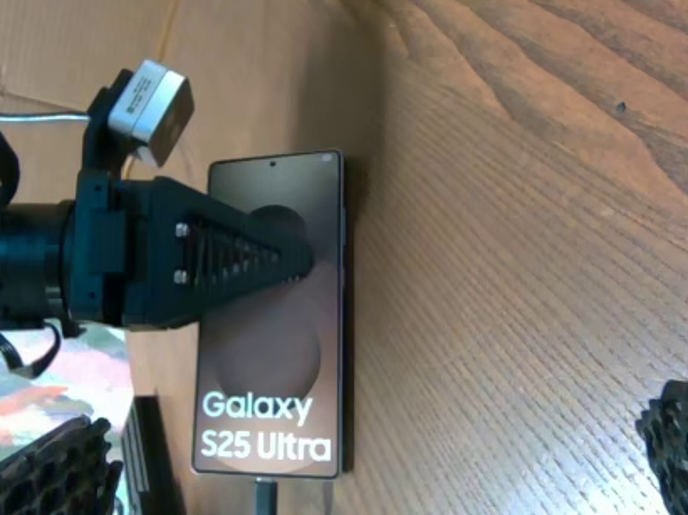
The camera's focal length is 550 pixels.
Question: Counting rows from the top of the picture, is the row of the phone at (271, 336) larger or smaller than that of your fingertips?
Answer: The row number is smaller for the phone at (271, 336).

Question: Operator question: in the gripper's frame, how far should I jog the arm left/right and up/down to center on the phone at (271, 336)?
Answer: Aligning the claw with the phone at (271, 336) in the tool frame takes 4.3 cm left and 7.8 cm down.

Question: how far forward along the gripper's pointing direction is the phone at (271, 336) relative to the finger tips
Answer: Moving straight along its axis, the tool tip reaches the level of the phone at (271, 336) after 15.3 cm.

